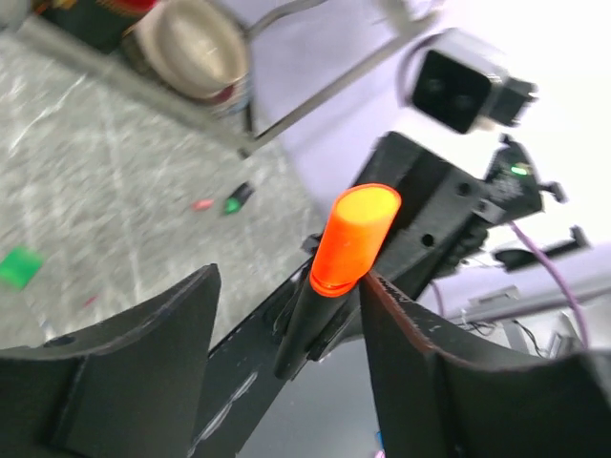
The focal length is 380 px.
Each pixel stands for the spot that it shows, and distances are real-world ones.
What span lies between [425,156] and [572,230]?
0.353 metres

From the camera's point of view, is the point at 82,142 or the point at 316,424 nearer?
the point at 82,142

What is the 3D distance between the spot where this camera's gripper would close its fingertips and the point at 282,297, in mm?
502

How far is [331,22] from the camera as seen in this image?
2.517 feet

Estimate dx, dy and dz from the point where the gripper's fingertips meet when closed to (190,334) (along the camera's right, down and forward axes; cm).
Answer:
(-2.7, 1.2, -4.0)

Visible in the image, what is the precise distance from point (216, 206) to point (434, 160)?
0.450 meters

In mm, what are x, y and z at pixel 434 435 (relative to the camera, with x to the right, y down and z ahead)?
(24, 37, 67)

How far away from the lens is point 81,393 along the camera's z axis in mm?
56

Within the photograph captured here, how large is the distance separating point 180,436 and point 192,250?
444 mm

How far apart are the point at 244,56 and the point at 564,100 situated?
0.565 m

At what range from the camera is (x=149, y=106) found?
0.563 metres

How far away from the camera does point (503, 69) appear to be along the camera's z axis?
0.594 feet

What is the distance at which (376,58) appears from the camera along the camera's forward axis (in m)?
0.560

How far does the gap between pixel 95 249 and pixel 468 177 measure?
39.4 centimetres

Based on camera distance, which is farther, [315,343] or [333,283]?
[315,343]

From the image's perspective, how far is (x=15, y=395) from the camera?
4.8 centimetres

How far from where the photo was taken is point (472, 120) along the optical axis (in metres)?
0.201

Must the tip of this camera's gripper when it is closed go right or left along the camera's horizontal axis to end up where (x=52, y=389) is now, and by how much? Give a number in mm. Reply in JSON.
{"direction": "left", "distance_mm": 29}

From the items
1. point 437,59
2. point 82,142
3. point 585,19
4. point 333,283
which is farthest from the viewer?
point 585,19

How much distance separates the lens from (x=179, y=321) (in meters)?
0.099

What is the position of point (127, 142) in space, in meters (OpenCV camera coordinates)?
(-0.242, -0.121, 0.507)

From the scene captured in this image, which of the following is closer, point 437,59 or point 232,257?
point 437,59

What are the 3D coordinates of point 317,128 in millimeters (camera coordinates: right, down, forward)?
(30, -236, 856)

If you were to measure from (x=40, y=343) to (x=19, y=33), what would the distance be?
352 millimetres

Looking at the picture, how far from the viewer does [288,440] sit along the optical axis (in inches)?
21.06

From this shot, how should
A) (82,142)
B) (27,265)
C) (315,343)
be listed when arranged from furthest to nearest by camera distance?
(82,142)
(27,265)
(315,343)

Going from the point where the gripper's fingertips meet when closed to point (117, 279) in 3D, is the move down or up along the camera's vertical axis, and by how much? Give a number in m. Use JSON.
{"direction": "down", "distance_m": 0.037}
